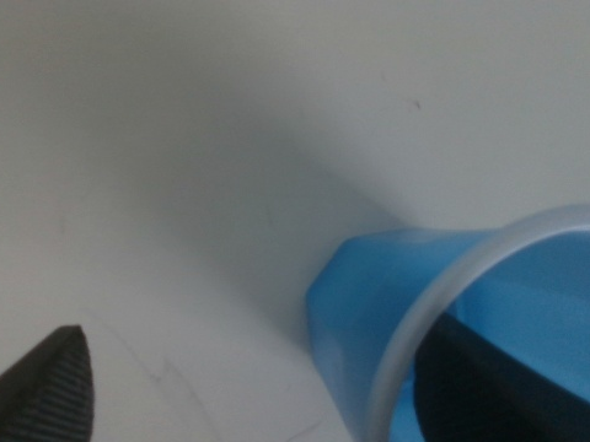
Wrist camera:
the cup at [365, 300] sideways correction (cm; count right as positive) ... 3
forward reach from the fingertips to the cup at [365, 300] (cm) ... 3
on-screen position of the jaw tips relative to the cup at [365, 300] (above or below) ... below
